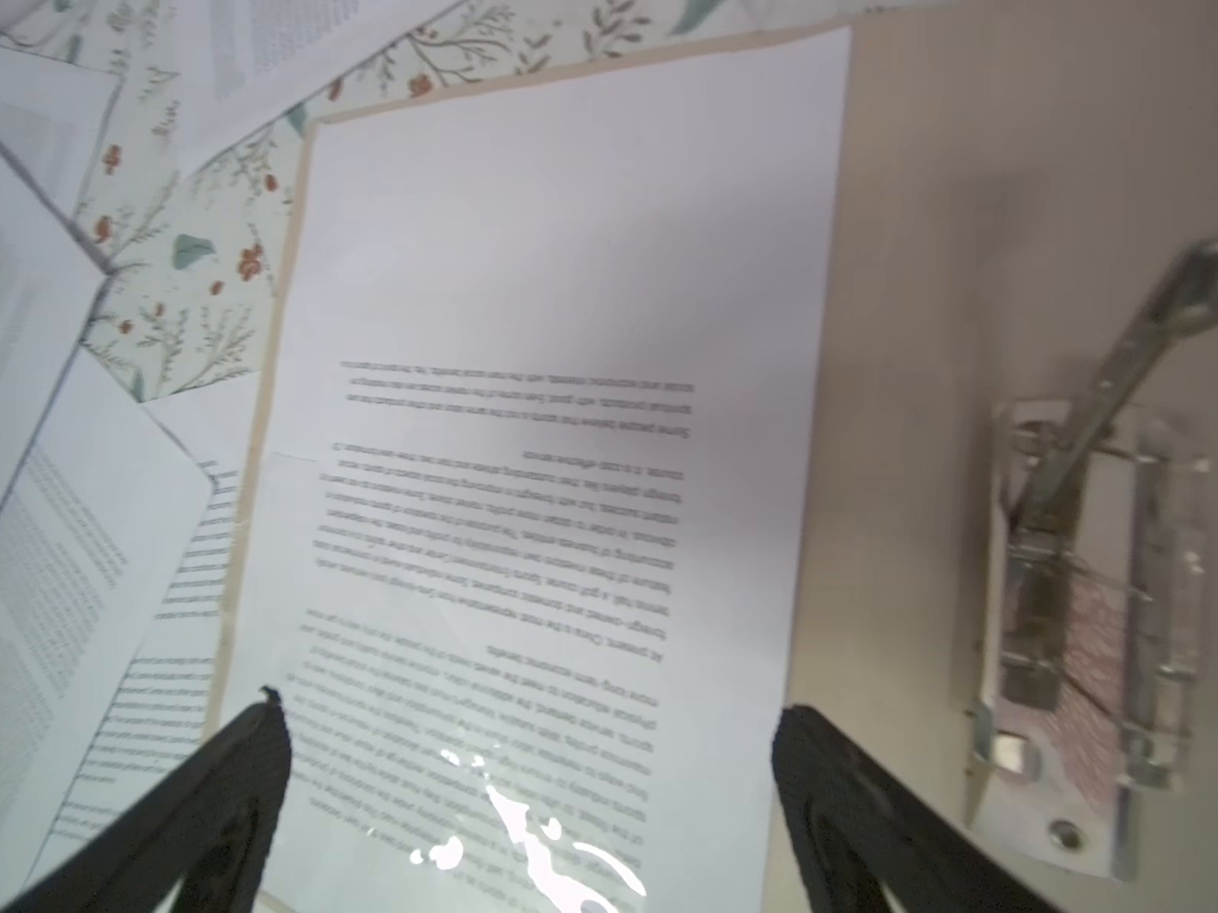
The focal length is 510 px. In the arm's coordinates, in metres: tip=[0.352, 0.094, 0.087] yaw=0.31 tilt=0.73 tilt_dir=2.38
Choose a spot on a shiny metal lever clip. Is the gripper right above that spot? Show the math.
Shiny metal lever clip: at (1088, 592)
Going straight down, the gripper lands at: (618, 652)
Error right in the image ≈ 0.112 m
Error up in the image ≈ 0.021 m
Image right, in the arm's axes = (cos(yaw), sin(yaw)) = (cos(0.31), sin(0.31)) = (0.952, 0.305)
Image up, in the arm's axes = (-sin(yaw), cos(yaw)) = (-0.305, 0.952)
Move = error right · image right + error up · image up = 0.112 · (0.952, 0.305) + 0.021 · (-0.305, 0.952) = (0.100, 0.054) m
Target = tip + move = (0.352, 0.094) + (0.100, 0.054) = (0.452, 0.148) m
Length of the move = √(0.100² + 0.054²) = 0.114 m
Lined up (within 0.02 m)? 0.114 ≥ 0.02, so no
